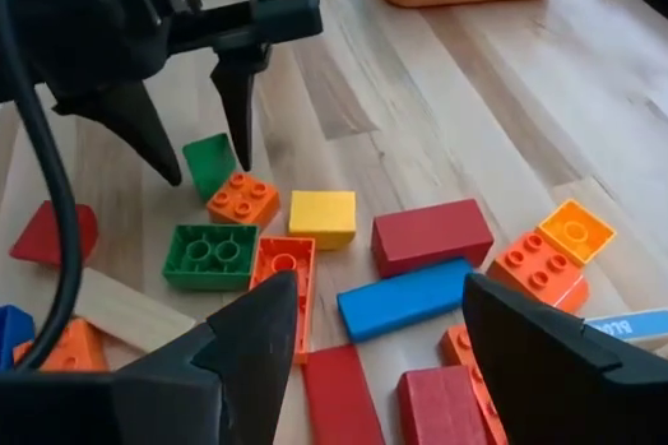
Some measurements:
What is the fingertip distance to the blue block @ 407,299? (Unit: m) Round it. Roughly 0.11 m.
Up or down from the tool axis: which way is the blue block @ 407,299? Shift down.
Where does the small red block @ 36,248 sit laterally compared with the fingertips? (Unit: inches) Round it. About 7 in to the left, I think.
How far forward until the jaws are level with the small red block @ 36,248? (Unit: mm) Estimated 111 mm.
